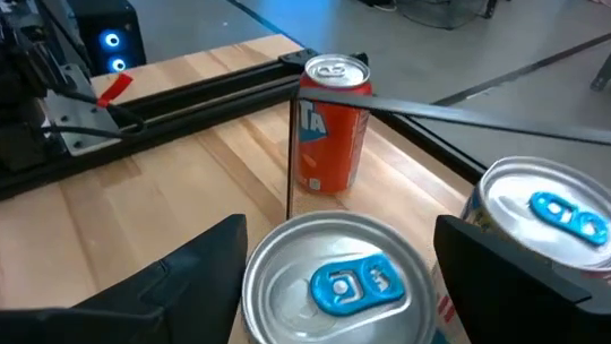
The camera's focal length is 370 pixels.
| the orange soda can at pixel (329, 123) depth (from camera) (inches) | 12.0 |
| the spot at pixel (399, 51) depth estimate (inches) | 98.7 |
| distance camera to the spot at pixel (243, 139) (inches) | 16.9 |
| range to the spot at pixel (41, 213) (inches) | 13.2 |
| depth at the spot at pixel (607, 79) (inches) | 91.4 |
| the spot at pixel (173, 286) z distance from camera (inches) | 2.6 |
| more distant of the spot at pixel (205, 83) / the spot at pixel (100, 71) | spot at pixel (100, 71) |
